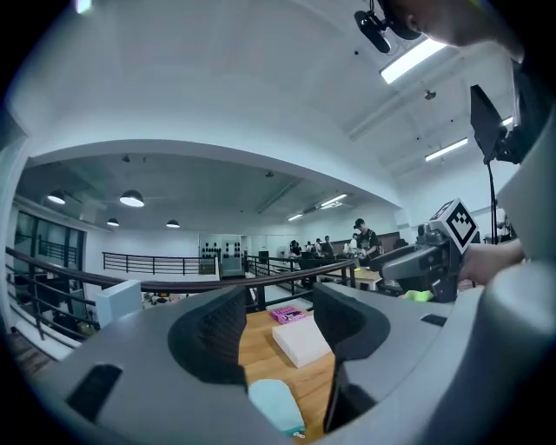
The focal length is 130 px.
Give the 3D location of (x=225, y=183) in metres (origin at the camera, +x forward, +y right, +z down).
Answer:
(4.131, -1.785, -1.247)

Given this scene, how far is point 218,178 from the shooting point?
12.388ft

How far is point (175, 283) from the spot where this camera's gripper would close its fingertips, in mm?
1059

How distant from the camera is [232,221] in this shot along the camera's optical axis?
6.27m

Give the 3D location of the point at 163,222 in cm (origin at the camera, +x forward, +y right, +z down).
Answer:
(483.3, -521.2, 9.1)

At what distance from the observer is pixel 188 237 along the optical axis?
5638 millimetres

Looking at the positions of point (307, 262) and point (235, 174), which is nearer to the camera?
point (307, 262)

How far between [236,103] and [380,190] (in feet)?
10.50

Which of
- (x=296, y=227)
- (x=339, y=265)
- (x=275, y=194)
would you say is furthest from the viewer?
(x=296, y=227)

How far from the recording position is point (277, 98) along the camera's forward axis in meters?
1.63

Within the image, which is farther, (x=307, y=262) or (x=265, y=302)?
(x=307, y=262)

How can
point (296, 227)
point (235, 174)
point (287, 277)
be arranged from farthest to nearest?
point (296, 227), point (235, 174), point (287, 277)

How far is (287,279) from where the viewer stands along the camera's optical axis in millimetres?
1126

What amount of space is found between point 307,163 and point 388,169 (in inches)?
148.70

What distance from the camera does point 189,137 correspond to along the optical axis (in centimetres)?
93.3

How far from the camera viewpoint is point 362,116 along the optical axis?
2.01 metres

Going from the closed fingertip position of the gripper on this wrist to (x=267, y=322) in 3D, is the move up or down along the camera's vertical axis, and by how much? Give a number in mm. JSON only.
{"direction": "down", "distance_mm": 578}

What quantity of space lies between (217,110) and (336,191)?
4.94 meters

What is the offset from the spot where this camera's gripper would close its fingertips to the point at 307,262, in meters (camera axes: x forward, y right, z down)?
(2.405, 0.558, 0.785)

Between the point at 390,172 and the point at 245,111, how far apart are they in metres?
4.68

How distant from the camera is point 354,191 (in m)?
2.19

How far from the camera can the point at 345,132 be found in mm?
2397

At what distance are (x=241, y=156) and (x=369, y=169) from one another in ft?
9.27

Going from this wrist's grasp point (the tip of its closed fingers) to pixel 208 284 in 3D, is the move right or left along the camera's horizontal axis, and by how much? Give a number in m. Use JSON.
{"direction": "left", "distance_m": 0.527}

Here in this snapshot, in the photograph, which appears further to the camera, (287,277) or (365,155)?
(365,155)

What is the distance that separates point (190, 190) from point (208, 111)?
3962mm

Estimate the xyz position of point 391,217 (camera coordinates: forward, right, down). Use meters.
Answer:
(3.806, 3.984, -0.114)
